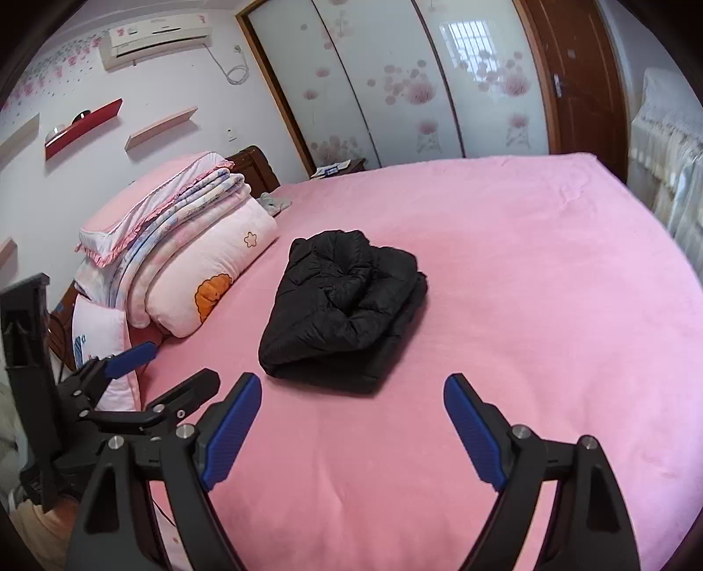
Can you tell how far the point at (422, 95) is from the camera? Estimated at 148.9 cm.
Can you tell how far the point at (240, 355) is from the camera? Estimated at 63.2 cm.
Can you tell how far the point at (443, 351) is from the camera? Estimated at 45.2 cm.
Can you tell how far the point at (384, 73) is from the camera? Estimated at 144.9 cm.
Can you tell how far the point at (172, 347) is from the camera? Estimated at 78.2 cm.
